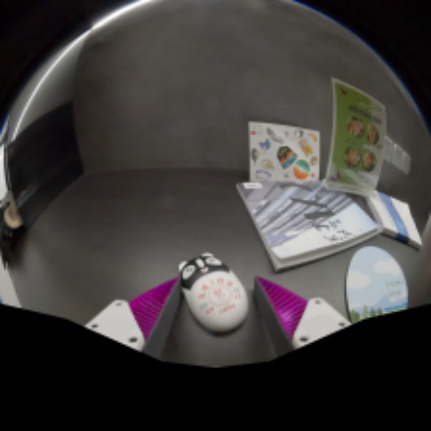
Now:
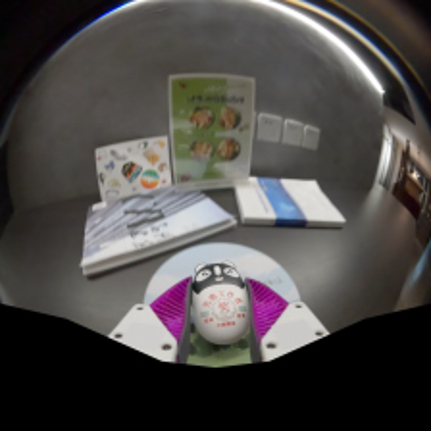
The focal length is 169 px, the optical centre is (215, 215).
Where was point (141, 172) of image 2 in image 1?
[295, 160]
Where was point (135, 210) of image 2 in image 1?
[302, 200]
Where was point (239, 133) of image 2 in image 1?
[376, 150]
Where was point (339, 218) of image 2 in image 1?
[419, 241]
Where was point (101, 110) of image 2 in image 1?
[250, 82]
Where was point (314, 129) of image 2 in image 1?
[408, 157]
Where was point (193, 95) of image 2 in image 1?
[351, 104]
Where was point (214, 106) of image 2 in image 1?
[364, 120]
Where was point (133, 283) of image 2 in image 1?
[331, 278]
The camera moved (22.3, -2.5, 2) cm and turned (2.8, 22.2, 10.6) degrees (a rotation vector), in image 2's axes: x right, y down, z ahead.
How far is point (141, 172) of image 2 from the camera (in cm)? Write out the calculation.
Match in image 1: (295, 160)
Lens distortion: too large to triangulate
Depth by eye ≈ 42.2 cm
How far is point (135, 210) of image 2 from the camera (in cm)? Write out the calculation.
Match in image 1: (302, 200)
Lens distortion: too large to triangulate
Depth by eye ≈ 35.2 cm
